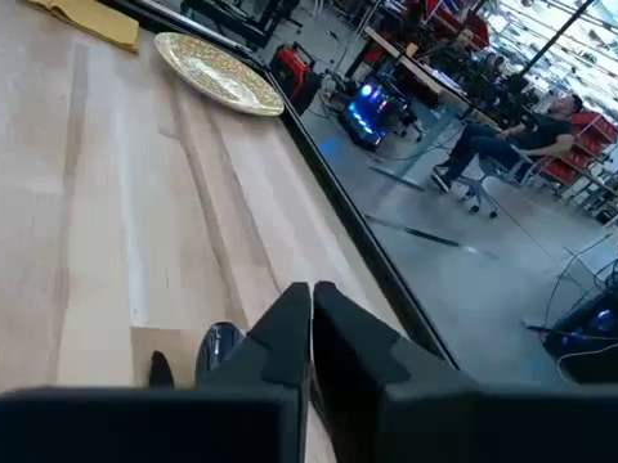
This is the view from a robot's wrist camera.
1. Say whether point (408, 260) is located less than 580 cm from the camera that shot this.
Yes.
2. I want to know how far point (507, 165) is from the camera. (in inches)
It's roughly 143.9 in from the lens.
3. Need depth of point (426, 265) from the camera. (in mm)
2503 mm, roughly.
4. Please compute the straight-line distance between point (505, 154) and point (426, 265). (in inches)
Close to 64.5 in.
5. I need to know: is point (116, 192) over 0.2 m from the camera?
Yes.
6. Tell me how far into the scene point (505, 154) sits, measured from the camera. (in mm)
Roughly 3568 mm.
